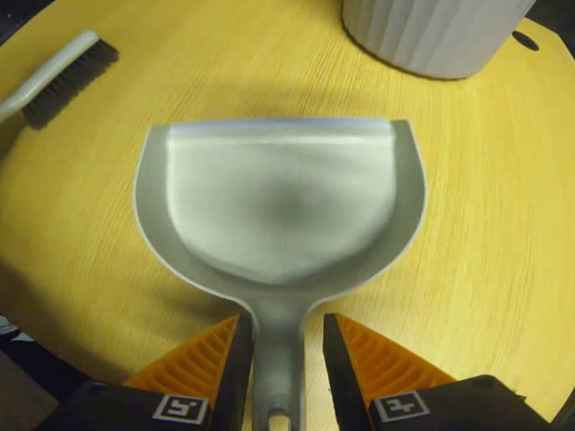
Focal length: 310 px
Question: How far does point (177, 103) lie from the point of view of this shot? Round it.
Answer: 25 centimetres.

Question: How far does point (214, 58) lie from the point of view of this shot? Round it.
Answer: 27 centimetres.

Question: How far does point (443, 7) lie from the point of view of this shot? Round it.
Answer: 16 centimetres.

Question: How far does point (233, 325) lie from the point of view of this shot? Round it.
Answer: 14 centimetres.

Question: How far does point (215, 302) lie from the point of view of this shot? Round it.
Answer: 20 centimetres.

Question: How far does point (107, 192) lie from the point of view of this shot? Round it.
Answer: 23 centimetres.

